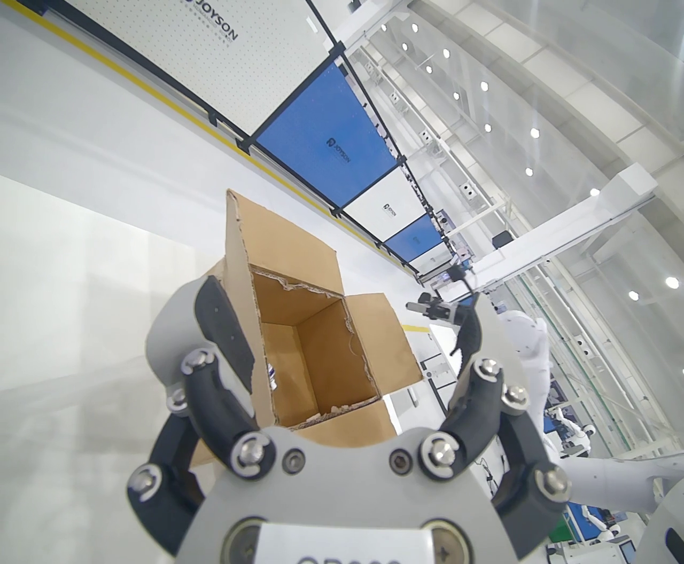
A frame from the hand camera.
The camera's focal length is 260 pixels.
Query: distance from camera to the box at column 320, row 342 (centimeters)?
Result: 57.5 cm.
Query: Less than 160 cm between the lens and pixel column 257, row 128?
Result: No.
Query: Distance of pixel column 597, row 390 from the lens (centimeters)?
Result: 528.1 cm.
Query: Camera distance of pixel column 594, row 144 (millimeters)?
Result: 4042 mm.
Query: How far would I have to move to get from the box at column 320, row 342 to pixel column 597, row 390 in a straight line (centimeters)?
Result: 767.5 cm.
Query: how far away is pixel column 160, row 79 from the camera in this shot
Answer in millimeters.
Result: 1736 mm.
